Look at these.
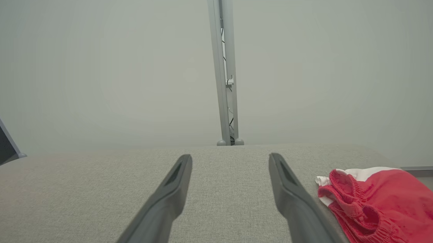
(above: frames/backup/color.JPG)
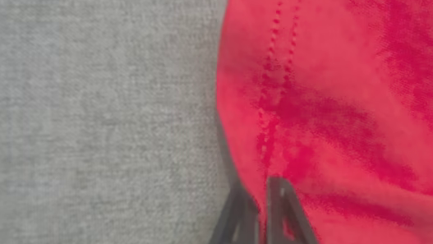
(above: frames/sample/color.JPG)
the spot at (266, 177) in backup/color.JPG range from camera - 34.8 cm.
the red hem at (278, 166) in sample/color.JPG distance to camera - 10.2 cm.
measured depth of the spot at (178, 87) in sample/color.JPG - 11.2 cm.
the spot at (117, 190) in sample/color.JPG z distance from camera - 9.7 cm.
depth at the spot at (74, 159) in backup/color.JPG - 51.2 cm.
